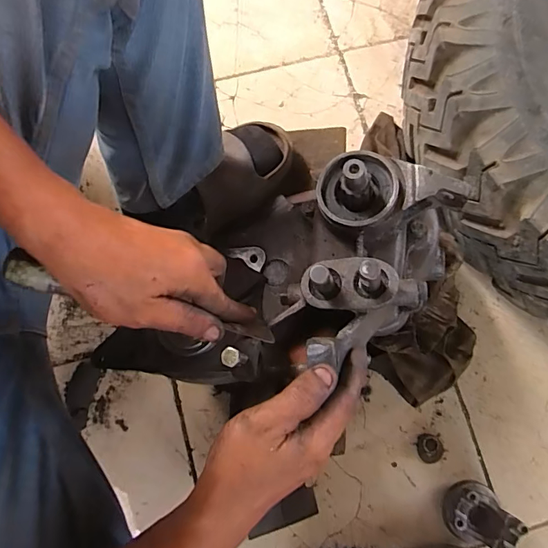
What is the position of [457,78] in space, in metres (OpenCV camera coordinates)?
(0.224, -0.239, 0.538)

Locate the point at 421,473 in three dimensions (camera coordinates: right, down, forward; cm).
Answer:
(21.1, 28.6, 62.6)

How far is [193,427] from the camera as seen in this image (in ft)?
2.132

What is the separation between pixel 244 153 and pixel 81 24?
313 mm

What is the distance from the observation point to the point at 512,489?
2.040 ft

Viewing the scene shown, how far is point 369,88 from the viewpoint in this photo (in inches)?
29.85

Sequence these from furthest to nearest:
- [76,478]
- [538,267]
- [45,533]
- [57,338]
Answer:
[57,338] > [538,267] > [76,478] > [45,533]

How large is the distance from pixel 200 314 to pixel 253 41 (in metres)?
0.631

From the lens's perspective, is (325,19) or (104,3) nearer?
(104,3)

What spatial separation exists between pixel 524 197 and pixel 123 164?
1.530 ft

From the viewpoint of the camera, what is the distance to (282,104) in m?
0.752

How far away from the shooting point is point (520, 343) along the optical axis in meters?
0.661

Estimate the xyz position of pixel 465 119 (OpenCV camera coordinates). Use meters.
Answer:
(0.233, -0.188, 0.533)

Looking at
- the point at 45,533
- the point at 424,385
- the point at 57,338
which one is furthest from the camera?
the point at 57,338

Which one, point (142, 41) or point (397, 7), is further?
point (397, 7)

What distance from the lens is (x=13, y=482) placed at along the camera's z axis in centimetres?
33.7

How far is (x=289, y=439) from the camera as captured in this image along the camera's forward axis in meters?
0.290

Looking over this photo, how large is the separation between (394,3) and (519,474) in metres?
0.803

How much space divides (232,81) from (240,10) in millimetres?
144

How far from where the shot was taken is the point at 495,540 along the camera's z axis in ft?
1.821

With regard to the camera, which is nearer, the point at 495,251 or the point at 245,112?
the point at 495,251

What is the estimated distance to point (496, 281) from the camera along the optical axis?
0.620m

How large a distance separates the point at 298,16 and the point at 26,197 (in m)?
0.699
